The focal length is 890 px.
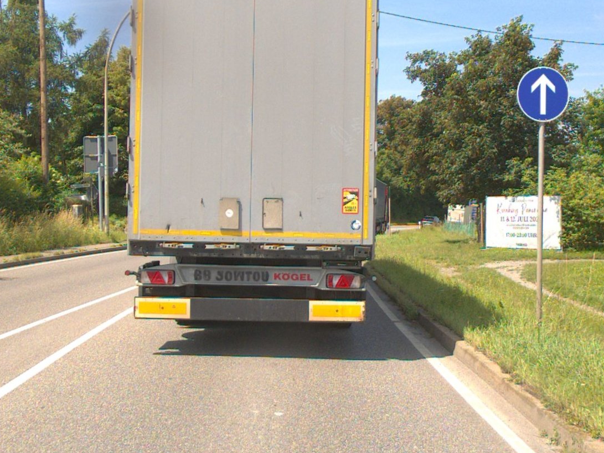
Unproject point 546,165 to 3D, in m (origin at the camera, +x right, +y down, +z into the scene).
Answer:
(9.54, -2.26, 35.04)

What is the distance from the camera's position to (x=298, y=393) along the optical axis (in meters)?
7.27

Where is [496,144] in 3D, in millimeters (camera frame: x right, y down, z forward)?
(7668, -3057, 35273)

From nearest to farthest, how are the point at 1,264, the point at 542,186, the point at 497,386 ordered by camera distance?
the point at 497,386 < the point at 1,264 < the point at 542,186

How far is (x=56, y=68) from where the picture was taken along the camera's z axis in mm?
39337

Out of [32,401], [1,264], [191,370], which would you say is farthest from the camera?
[1,264]

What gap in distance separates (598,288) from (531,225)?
12.7 metres

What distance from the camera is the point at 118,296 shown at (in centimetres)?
1551

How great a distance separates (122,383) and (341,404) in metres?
2.02

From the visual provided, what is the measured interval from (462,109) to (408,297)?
23.0 m

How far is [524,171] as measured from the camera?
32404 mm

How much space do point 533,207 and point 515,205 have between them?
0.87m

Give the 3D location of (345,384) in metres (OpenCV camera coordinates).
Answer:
(0.39, 1.34, 8.03)

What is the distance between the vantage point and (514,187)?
35.6 m

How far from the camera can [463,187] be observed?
117ft

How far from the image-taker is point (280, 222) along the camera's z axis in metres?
9.28

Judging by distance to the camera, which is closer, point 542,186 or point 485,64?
point 542,186

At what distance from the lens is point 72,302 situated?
566 inches

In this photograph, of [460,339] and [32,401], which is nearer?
[32,401]

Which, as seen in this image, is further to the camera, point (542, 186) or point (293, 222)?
point (542, 186)

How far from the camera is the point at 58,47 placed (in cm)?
4198

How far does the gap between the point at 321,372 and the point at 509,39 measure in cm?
2909

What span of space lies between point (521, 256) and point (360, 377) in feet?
72.2
